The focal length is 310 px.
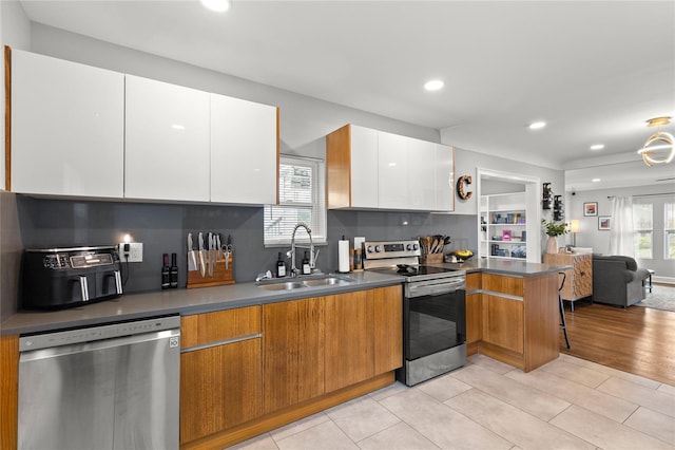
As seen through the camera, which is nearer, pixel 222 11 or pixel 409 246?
pixel 222 11

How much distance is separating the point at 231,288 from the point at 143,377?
0.74 m

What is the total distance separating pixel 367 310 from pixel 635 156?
5500 mm

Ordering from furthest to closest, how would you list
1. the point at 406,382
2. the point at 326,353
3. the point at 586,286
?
1. the point at 586,286
2. the point at 406,382
3. the point at 326,353

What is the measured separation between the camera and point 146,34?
201cm

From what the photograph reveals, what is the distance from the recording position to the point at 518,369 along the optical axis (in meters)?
2.97

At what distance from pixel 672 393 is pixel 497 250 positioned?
15.8 feet

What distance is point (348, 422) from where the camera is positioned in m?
2.16

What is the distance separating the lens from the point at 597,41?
2.07m

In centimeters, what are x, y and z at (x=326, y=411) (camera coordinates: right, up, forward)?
(-8, -138, 230)

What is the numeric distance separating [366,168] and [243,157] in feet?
3.72

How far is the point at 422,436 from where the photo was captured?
2.00 metres

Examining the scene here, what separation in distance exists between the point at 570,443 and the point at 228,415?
83.2 inches

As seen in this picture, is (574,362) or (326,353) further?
(574,362)

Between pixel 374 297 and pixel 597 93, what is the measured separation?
9.19 ft

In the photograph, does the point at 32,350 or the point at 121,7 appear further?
the point at 121,7

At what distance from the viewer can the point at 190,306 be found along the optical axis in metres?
1.72

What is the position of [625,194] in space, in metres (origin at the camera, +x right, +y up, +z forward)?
(7.64, 0.80, 8.21)

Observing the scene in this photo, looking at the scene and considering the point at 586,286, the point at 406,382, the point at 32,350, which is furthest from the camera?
the point at 586,286

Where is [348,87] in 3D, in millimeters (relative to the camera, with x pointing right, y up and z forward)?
(98, 1218, 2742)

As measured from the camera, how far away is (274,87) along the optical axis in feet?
8.92

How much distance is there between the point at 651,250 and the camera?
7.91m

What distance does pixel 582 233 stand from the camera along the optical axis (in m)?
9.12
